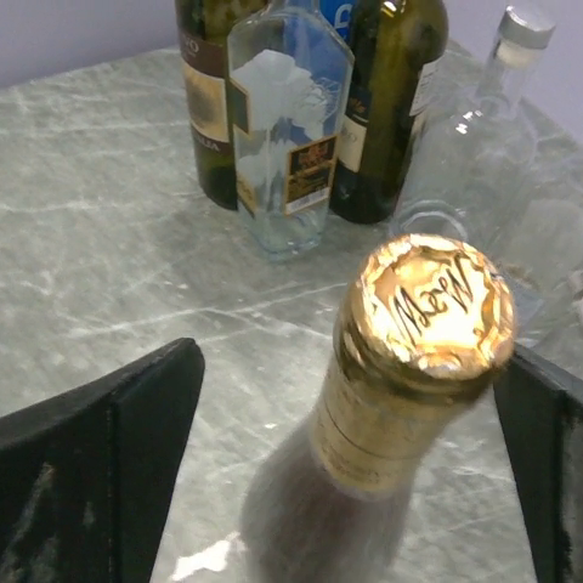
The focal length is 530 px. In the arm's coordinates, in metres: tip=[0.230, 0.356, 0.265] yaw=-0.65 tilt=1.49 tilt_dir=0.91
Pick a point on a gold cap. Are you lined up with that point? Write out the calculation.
Gold cap: pixel (426, 316)
Where the gripper would land, going straight down: (297, 533)
Offset right in the picture ≈ 0.004 m
Offset up in the picture ≈ -0.028 m (measured parallel to the ground, though from here the point appears above the landing spot)
Picture right, in the arm's axes = (cos(yaw), sin(yaw)) = (cos(-0.65), sin(-0.65)) = (0.796, -0.605)
Picture up, in the arm's axes = (-sin(yaw), cos(yaw)) = (0.605, 0.796)
Move = offset right * picture right + offset up * picture up = 0.004 * (0.796, -0.605) + (-0.028) * (0.605, 0.796) = (-0.014, -0.025) m
Target = tip + move = (0.230, 0.356) + (-0.014, -0.025) = (0.216, 0.331) m
Length of the move = sqrt((-0.014)^2 + (-0.025)^2) = 0.029 m
Lined up (within 0.02 m)? 0.029 >= 0.02, so no
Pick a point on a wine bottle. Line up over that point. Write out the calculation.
Wine bottle: pixel (208, 124)
Where the gripper would land, going straight down: (297, 533)
Offset right in the picture ≈ -0.098 m
Offset up in the picture ≈ 0.273 m
Picture right, in the arm's axes = (cos(yaw), sin(yaw)) = (cos(-0.65), sin(-0.65)) = (0.796, -0.605)
Picture up, in the arm's axes = (-sin(yaw), cos(yaw)) = (0.605, 0.796)
Move = offset right * picture right + offset up * picture up = -0.098 * (0.796, -0.605) + 0.273 * (0.605, 0.796) = (0.087, 0.277) m
Target = tip + move = (0.230, 0.356) + (0.087, 0.277) = (0.317, 0.633) m
Length of the move = sqrt(0.087^2 + 0.277^2) = 0.290 m
Lined up to begin with (within 0.02 m)? 0.290 >= 0.02, so no
